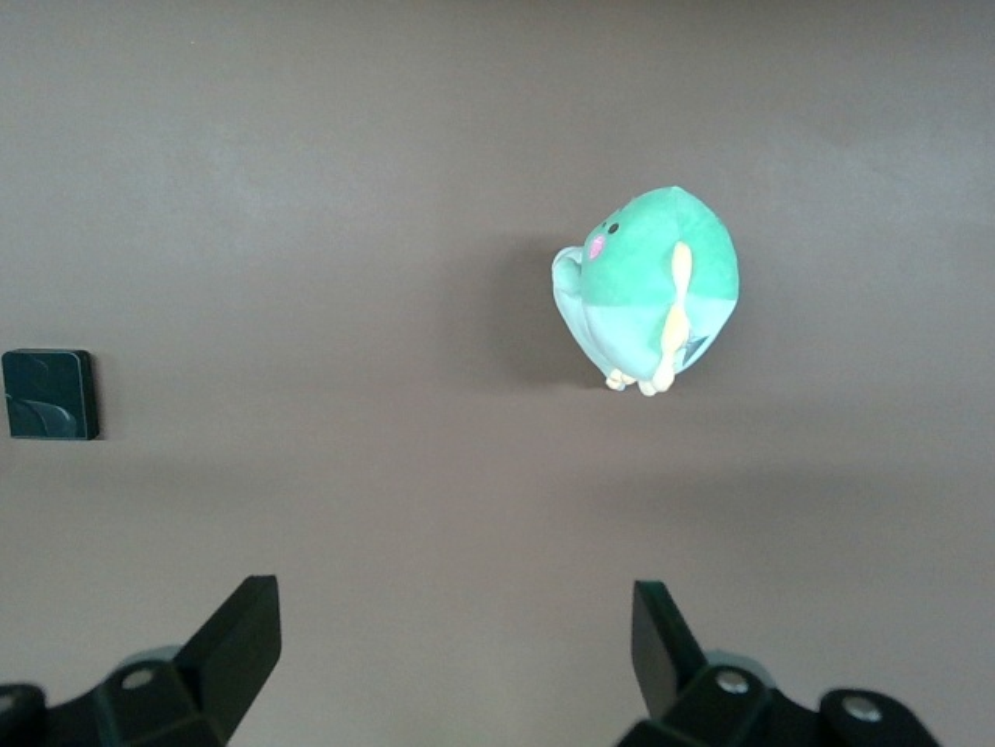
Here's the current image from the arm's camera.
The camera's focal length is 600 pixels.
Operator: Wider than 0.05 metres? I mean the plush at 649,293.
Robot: yes
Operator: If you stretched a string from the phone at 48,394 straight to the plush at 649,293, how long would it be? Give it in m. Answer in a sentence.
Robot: I'd say 0.541 metres.
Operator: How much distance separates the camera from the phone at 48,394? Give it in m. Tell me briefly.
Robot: 0.548 metres from the camera.
